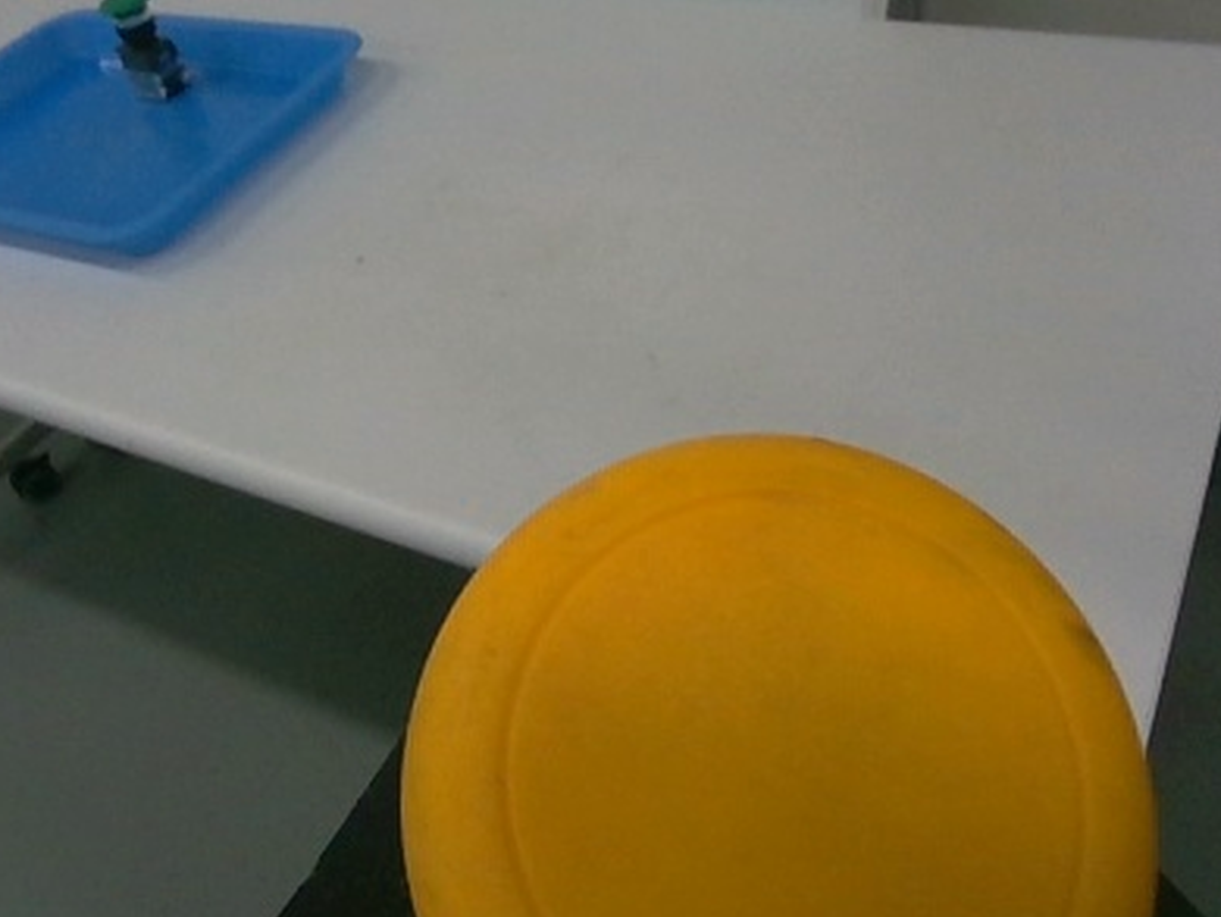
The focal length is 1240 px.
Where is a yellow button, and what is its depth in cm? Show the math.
Pixel: (781, 771)
Opposite edges: (402, 766), (1147, 766)
Span in pixels = 1147 - 402 = 745 px
True span ~ 4.0 cm
Depth = focal length * true span / span in pixels = 1240 * 4.0 / 745 = 6.7 cm
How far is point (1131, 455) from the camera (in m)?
0.52
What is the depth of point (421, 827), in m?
0.07
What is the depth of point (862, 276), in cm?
62.8
